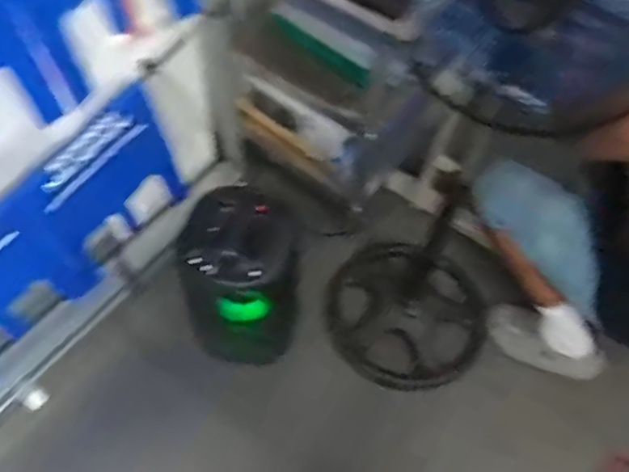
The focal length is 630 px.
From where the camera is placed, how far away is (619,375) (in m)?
1.46

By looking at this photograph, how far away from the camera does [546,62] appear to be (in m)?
0.84

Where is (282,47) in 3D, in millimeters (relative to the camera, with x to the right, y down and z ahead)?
(-76, -449, 1498)

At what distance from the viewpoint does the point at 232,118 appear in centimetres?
158.6

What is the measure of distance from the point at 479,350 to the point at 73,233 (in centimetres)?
99.2

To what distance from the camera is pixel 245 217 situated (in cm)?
138.8

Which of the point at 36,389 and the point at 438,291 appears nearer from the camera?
the point at 36,389

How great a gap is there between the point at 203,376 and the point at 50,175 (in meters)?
0.70

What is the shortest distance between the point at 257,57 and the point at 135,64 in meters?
0.34

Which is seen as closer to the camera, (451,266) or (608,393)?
(608,393)

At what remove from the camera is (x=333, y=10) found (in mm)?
1159

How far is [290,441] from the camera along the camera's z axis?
67.69 inches

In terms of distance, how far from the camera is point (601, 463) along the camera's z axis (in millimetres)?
1509

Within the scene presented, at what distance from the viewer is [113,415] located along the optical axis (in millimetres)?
1653

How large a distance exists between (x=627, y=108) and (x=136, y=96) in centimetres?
91.3

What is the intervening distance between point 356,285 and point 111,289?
2.031 ft

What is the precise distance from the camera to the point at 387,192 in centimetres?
177.3

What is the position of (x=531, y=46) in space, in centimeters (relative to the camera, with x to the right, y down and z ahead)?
(28.3, -24.7, 82.1)

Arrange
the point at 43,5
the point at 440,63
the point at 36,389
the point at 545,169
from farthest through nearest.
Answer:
the point at 36,389 > the point at 545,169 > the point at 440,63 > the point at 43,5

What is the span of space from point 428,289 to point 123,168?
0.88 m

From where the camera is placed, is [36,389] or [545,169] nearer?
[545,169]

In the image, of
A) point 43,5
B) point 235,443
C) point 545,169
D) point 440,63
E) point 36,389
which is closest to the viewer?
point 43,5

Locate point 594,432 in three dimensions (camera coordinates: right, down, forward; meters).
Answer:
(0.670, 0.471, 1.509)
